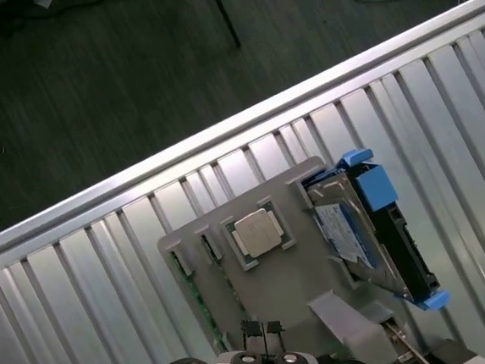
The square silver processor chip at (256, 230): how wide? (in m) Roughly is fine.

roughly 0.05 m

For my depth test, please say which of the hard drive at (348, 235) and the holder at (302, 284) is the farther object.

The holder sits farther back.

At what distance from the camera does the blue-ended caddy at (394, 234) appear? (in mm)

Approximately 226 mm.

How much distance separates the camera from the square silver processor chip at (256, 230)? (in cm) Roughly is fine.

Close to 36 cm.

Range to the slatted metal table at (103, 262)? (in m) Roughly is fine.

I'd estimate 0.37 m.

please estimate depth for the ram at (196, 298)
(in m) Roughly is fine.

Close to 0.35 m.

